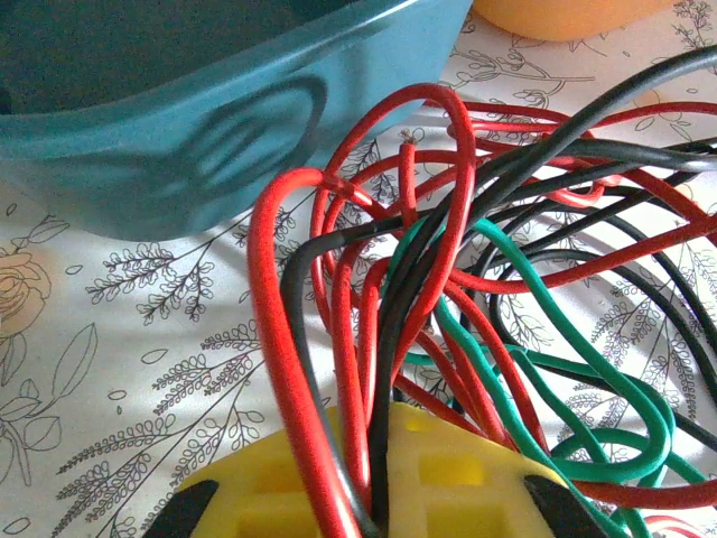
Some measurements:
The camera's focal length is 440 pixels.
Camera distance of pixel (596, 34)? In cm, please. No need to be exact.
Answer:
17
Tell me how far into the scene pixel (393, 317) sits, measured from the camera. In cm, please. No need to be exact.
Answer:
8
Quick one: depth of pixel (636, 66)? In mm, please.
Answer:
176
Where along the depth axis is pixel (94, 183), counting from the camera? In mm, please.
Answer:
87
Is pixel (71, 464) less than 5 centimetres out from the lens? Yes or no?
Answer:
no
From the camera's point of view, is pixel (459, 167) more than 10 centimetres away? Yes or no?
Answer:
no
